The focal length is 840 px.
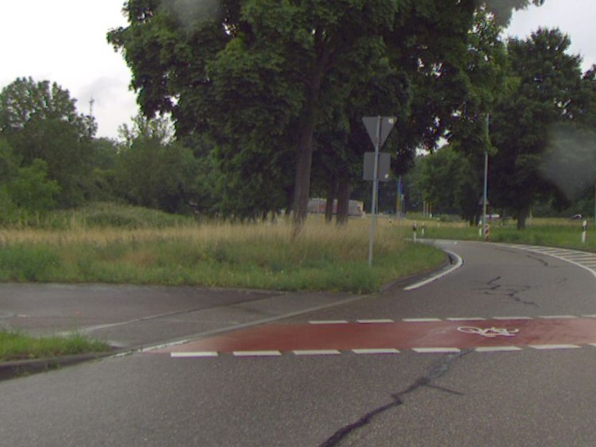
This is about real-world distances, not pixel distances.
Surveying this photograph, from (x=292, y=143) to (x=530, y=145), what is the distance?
40.1 m

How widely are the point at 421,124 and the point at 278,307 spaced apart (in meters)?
20.4

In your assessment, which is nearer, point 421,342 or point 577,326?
point 421,342

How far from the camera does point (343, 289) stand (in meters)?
16.1

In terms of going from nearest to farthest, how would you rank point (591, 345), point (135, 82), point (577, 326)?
1. point (591, 345)
2. point (577, 326)
3. point (135, 82)

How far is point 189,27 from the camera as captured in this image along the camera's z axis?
1854 centimetres

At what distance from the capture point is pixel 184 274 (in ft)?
51.8

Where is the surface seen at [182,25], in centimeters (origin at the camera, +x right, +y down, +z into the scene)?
(-266, -438, 1916)

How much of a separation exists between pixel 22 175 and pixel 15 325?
59.6 metres

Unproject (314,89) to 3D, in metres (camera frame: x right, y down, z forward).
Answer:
(0.39, -3.36, 21.95)

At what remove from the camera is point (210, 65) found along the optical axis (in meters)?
18.3

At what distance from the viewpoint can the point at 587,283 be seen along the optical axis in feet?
58.5

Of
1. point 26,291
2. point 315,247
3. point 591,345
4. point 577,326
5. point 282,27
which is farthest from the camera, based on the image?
point 315,247

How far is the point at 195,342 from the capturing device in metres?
9.82

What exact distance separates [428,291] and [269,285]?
3077 millimetres

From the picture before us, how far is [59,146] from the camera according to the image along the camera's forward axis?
258ft

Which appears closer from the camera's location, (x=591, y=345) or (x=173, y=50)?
(x=591, y=345)

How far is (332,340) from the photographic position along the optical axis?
32.6ft

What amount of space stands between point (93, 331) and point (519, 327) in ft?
17.7

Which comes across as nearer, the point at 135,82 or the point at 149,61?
the point at 149,61

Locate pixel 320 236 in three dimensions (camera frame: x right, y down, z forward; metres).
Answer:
(0.59, 0.36, 23.79)

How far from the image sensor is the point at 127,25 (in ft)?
68.8

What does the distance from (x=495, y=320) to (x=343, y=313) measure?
2.29 metres
